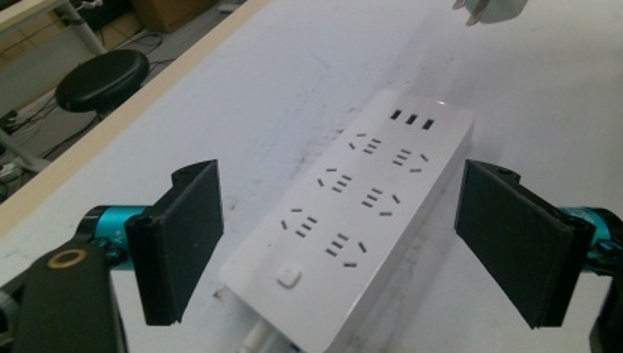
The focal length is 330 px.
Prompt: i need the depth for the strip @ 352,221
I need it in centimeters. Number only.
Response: 21.5

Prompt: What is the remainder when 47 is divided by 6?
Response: The remainder is 5.

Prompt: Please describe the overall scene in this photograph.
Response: A white power strip lies on a white tabletop between two black gripper jaws with teal fittings behind them. Part of a plug is visible at the top edge of the photo. Beyond the light-coloured table edge, a round black stool and some cables can be seen on the floor.

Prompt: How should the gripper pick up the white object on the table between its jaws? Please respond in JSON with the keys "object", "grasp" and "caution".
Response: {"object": "white power strip", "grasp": "close the jaws on its two long sides", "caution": "avoid pulling on the attached cable or pressing the switch"}

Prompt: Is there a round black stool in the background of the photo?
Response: Yes, there is.

